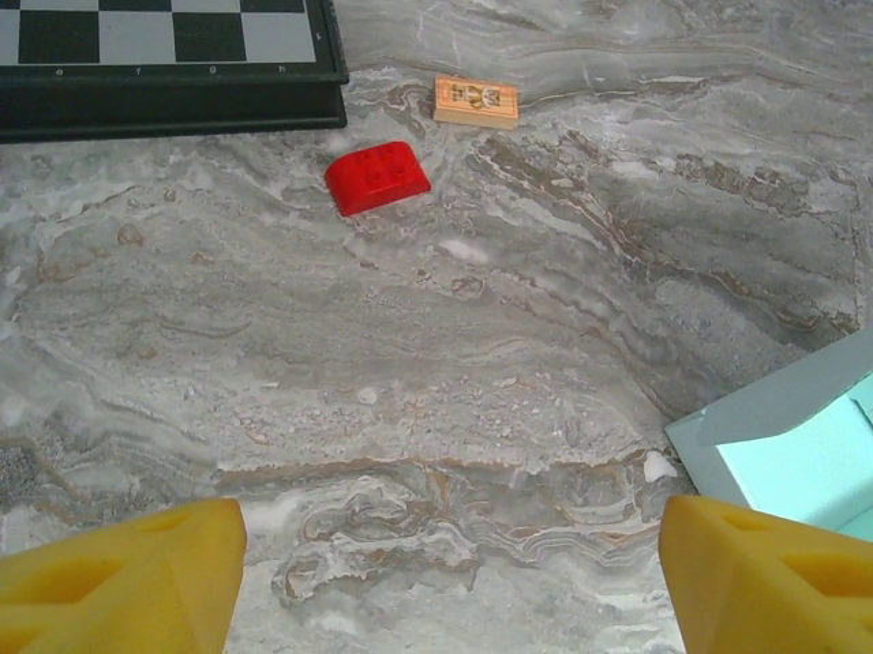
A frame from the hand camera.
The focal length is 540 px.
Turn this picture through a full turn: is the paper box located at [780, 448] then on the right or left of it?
right
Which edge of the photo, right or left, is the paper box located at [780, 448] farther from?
left
